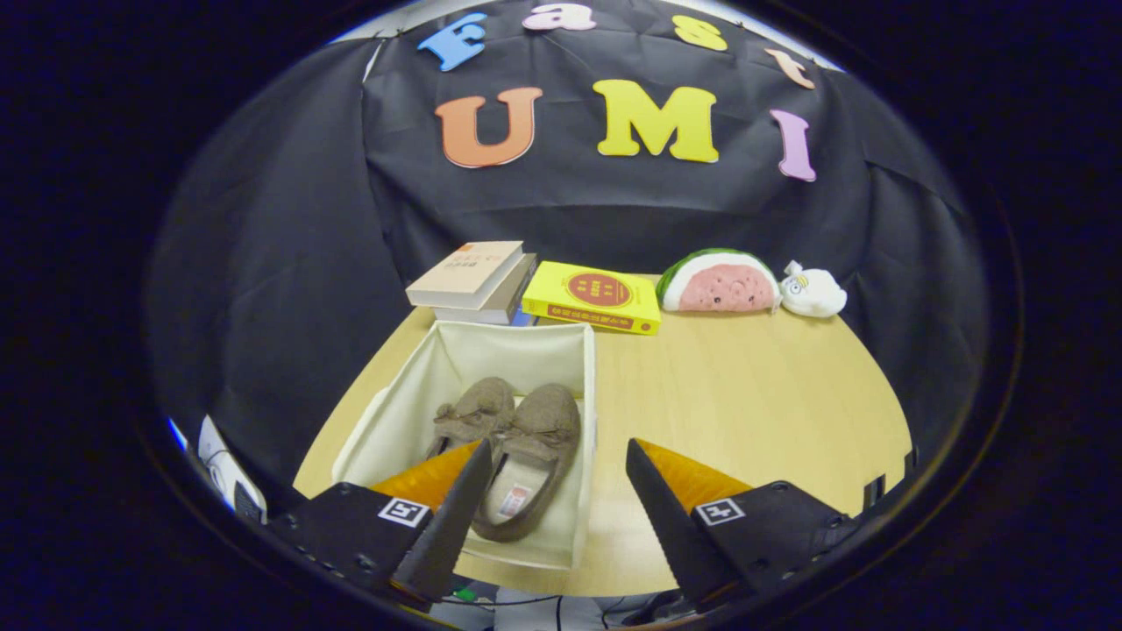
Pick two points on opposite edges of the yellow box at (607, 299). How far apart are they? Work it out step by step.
True span ≈ 26.2 cm
Edges: (529, 285), (659, 309)
Apparent span = √((659 − 529)² + (309 − 285)²) = 132 px
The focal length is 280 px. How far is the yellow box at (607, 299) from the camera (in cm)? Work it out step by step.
Distance = focal length × true span ÷ apparent span = 280 × 26.2 ÷ 132 = 55.6 cm
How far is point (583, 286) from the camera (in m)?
0.567
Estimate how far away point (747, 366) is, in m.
0.439
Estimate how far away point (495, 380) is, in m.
0.341
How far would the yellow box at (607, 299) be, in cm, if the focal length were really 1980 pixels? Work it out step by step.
Distance = focal length × true span ÷ apparent span = 1980 × 26.2 ÷ 132 = 393.0 cm
